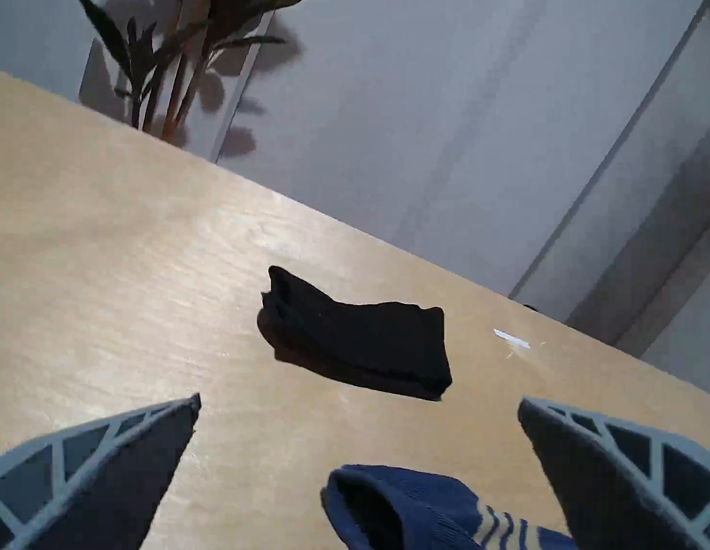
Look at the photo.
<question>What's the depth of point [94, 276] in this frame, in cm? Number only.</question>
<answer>27.6</answer>
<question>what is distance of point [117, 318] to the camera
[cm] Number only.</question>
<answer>25.8</answer>
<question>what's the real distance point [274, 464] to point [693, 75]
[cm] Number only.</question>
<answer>223.9</answer>
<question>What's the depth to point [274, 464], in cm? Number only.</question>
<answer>22.7</answer>
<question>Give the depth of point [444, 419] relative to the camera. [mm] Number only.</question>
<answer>318</answer>
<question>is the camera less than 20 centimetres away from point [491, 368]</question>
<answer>No</answer>
